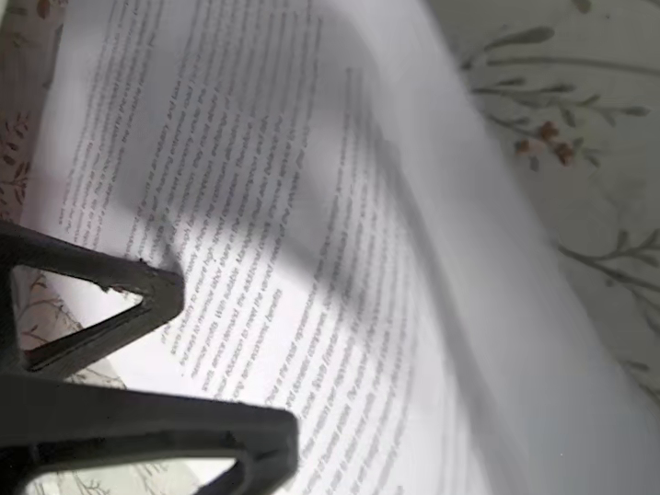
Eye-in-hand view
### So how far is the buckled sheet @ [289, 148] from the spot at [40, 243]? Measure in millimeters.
90 mm

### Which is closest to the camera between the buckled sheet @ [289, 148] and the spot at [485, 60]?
the spot at [485, 60]

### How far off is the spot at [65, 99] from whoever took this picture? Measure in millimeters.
249 mm

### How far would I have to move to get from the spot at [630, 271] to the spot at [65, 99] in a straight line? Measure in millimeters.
215 mm

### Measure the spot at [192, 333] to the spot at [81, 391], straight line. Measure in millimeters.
115 mm

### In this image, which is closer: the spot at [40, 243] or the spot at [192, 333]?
the spot at [40, 243]

